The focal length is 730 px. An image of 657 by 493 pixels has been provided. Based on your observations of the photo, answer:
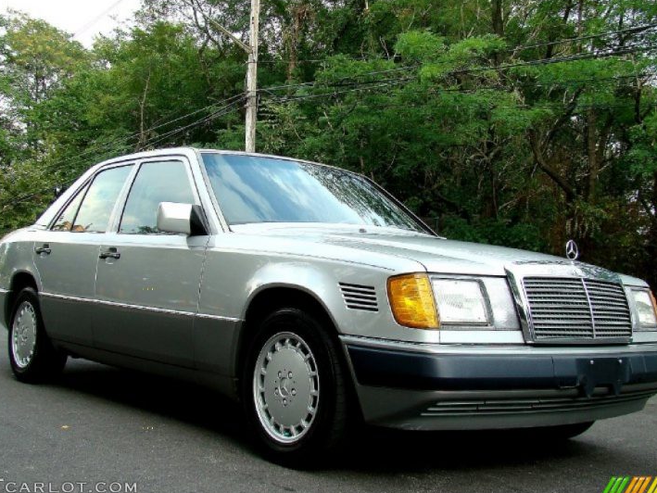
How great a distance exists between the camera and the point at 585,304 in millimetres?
3637

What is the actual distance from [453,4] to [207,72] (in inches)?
489

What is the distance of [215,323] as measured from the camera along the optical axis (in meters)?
4.14

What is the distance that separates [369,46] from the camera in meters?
22.3

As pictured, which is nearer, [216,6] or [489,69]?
[489,69]

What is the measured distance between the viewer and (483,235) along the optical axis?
62.7 feet

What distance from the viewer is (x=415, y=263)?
337 cm

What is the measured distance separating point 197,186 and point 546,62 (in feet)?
45.2

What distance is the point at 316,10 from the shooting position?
2610cm

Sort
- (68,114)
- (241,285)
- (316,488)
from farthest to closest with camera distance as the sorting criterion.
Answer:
(68,114) → (241,285) → (316,488)

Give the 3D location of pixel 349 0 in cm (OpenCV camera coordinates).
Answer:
(72, -831, 2471)

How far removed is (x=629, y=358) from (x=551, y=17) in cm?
1756

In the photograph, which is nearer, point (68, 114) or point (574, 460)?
point (574, 460)

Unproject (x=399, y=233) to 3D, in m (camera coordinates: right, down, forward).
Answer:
(0.48, -0.09, 4.89)

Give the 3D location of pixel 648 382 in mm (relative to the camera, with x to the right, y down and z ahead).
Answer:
(1658, 704, 3808)

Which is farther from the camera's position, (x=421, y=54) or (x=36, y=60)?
(x=36, y=60)

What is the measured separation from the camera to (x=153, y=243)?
15.6ft

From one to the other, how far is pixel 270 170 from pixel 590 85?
1331 cm

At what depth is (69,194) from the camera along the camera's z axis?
6195 millimetres

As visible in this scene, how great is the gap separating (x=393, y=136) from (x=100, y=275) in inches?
524

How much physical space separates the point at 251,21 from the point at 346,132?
3.61 m

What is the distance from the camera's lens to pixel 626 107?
1889 centimetres

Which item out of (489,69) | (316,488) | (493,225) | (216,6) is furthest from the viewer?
(216,6)
